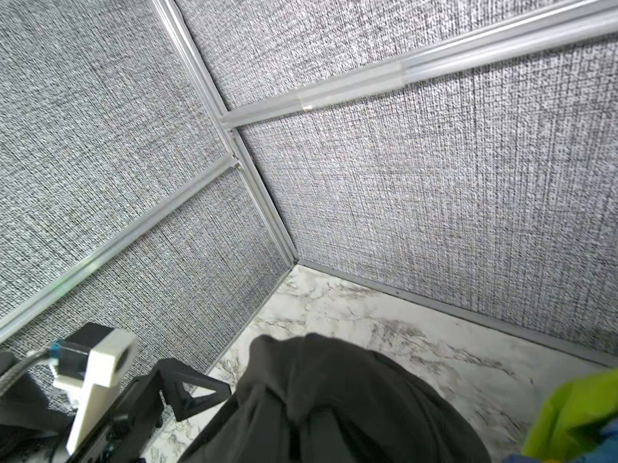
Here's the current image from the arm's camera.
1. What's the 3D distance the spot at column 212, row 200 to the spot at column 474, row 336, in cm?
67.2
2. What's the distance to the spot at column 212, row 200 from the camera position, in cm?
70.4
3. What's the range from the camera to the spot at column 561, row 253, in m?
0.419
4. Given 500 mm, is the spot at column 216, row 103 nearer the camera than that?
Nope.
